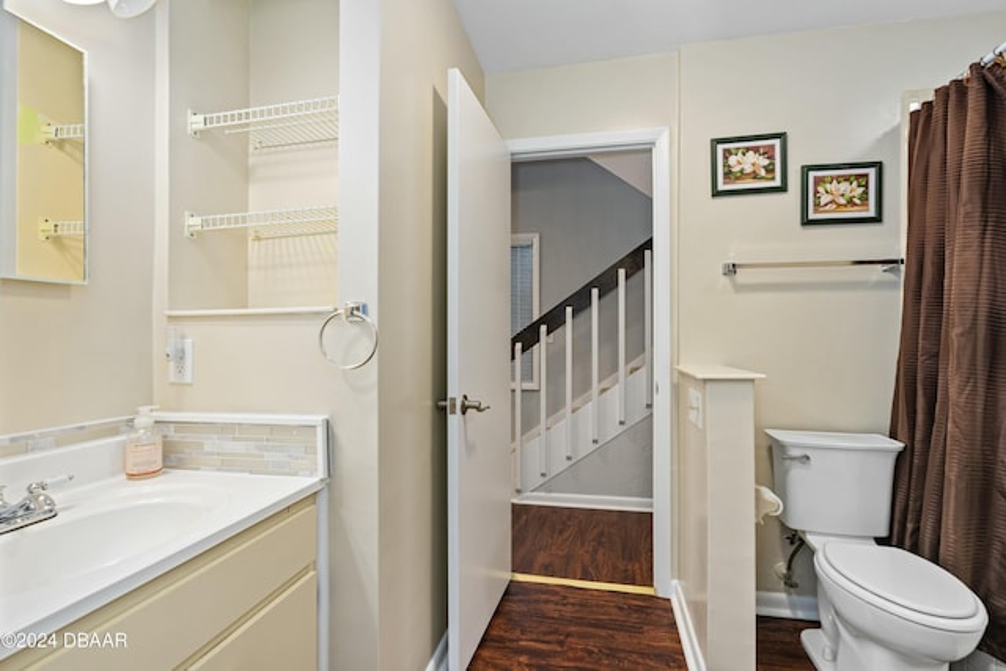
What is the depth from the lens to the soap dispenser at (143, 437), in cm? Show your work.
Edges: (143, 406), (143, 478)
Actual size across the view ~ 18.5 cm
Apparent size = 478 - 406 = 72 px
Focal length ~ 470 px
Depth = focal length * actual size / apparent size = 470 * 18.5 / 72 = 120.8 cm
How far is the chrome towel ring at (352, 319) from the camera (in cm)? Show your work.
Edges: (348, 302), (348, 371)
Actual size across the view ~ 17.6 cm
Apparent size = 371 - 302 = 69 px
Depth = focal length * actual size / apparent size = 470 * 17.6 / 69 = 119.9 cm
